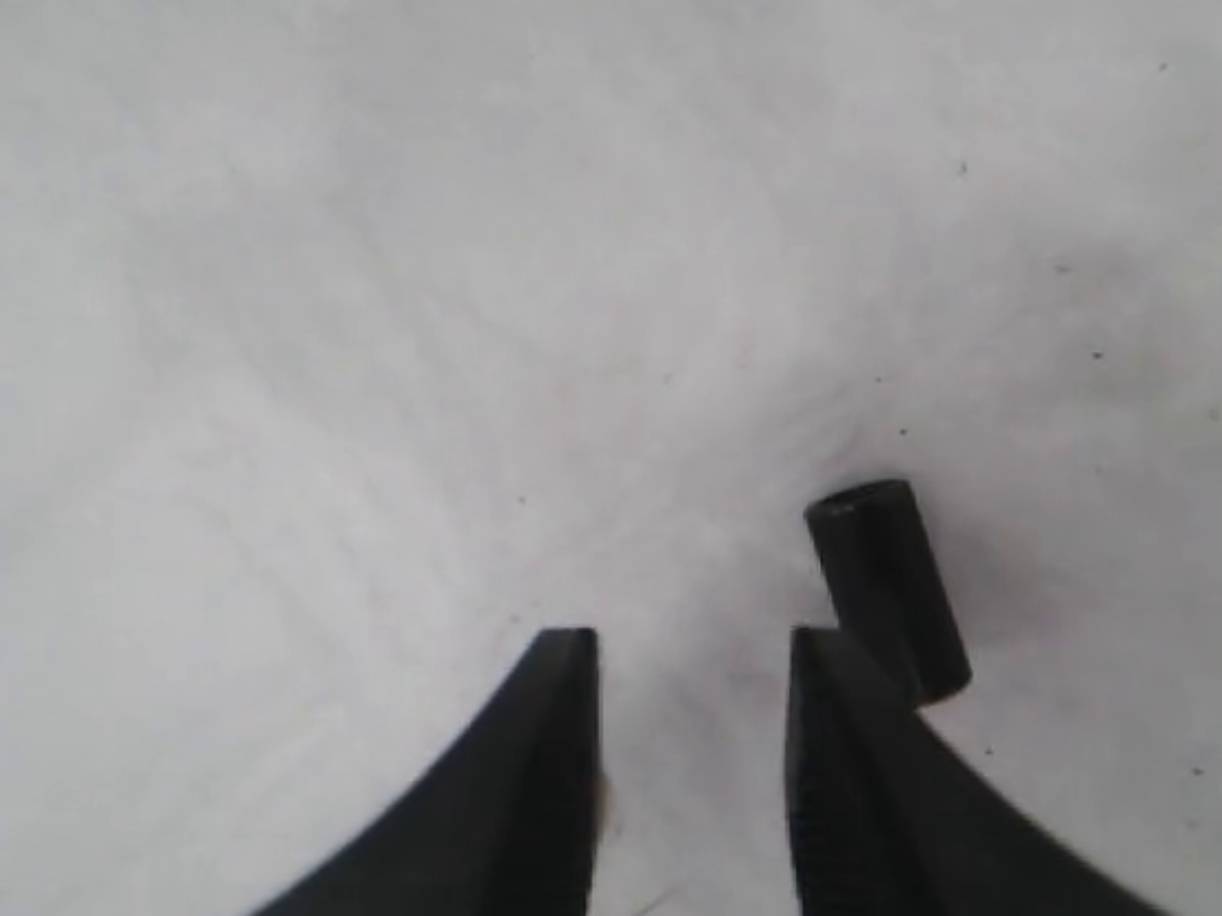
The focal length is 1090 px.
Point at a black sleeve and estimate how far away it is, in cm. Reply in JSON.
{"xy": [888, 593], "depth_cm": 17.3}
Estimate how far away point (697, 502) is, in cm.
18.7
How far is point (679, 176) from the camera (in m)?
0.183
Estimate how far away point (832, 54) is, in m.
0.181
